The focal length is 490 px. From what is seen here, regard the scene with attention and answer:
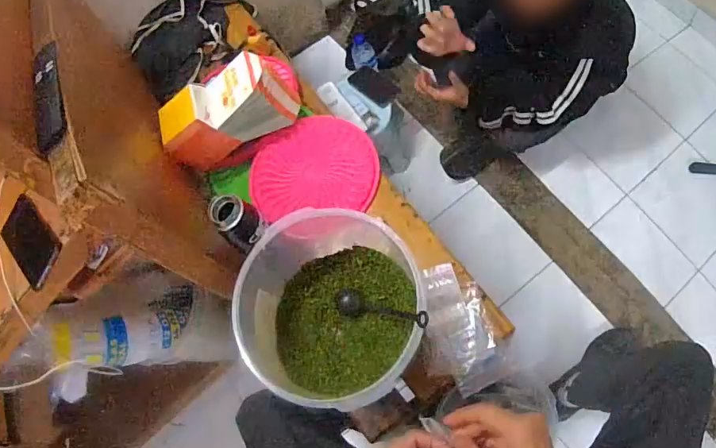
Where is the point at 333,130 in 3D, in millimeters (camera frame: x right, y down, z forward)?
(-49, -178, 927)

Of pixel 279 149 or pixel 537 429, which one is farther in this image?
pixel 279 149

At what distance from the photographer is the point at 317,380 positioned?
25.82 inches

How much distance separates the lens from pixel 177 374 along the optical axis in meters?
1.178

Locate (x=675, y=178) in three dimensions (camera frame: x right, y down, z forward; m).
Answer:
(0.945, -0.150, 1.249)

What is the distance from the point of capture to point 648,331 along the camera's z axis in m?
1.067

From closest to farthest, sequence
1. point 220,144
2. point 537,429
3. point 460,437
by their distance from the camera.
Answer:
point 537,429 → point 460,437 → point 220,144

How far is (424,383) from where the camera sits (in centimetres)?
75.7

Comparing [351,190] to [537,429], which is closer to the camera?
[537,429]

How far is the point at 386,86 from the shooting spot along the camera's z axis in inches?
58.05

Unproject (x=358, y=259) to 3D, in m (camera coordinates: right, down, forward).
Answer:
(0.001, 0.052, 0.727)

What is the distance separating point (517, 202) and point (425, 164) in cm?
30.4

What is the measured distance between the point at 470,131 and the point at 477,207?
225 mm

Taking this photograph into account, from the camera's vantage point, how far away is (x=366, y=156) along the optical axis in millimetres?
901

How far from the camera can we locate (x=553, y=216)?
1292 mm

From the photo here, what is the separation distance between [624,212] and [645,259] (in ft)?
0.516

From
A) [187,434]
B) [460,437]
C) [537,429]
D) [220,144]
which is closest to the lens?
[537,429]

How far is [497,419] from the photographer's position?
40.4 centimetres

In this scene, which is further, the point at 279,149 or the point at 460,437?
the point at 279,149

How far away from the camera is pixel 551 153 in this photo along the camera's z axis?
139.1 cm

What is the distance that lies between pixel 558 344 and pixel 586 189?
48.7 centimetres

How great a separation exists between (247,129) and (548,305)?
834 mm

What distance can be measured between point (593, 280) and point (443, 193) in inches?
19.08
